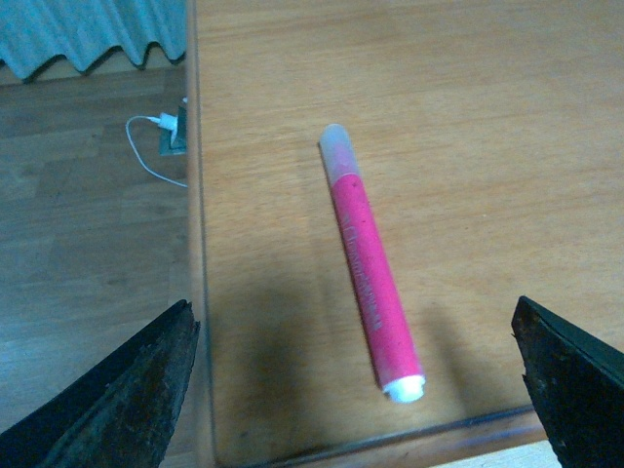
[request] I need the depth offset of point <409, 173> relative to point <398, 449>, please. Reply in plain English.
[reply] That's about 6.5cm.
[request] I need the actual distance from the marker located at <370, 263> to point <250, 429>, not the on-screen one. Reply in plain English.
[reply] Straight line: 7.4cm.
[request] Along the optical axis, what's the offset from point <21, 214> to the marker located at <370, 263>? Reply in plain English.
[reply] Roughly -68.8cm.
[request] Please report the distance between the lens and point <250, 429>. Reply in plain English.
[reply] Somewhere near 13.4cm.
